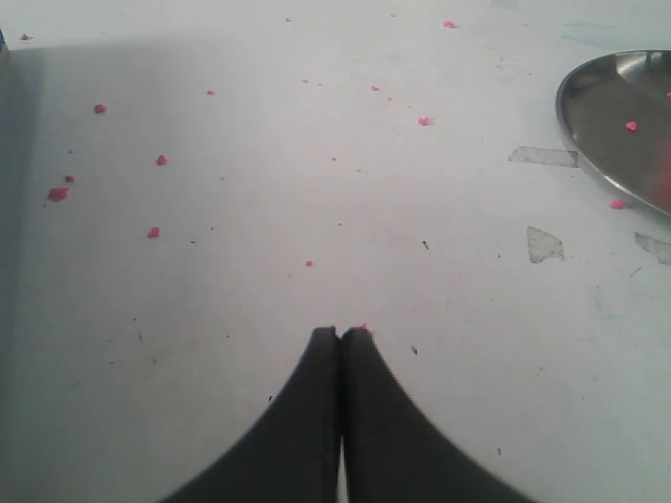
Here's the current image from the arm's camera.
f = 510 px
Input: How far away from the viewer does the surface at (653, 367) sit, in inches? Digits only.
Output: 10.1
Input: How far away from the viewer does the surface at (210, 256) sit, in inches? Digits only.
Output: 11.9
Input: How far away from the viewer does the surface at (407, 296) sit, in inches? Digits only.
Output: 11.3
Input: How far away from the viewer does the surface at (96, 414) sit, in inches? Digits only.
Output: 9.2
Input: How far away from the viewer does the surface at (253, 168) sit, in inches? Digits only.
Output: 14.3
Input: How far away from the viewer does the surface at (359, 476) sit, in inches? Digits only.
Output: 2.6
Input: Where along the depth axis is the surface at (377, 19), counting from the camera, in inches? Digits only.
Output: 21.2
